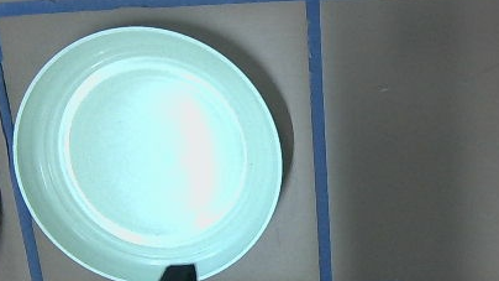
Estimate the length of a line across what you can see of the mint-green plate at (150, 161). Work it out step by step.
Physical span: about 19.6 cm
Edge pixels: (16, 173), (277, 137)
Span in the image = sqrt((277 - 16)^2 + (173 - 137)^2) = 263 px
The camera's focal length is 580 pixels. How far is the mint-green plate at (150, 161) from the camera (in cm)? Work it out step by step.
Depth = focal length * physical span / span in the image = 580 * 19.6 / 263 = 43.2 cm
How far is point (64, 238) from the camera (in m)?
0.445
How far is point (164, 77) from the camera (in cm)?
42.7
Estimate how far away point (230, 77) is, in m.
0.417
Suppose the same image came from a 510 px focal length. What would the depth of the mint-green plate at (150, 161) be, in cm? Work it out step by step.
Depth = focal length * physical span / span in the image = 510 * 19.6 / 263 = 38.0 cm
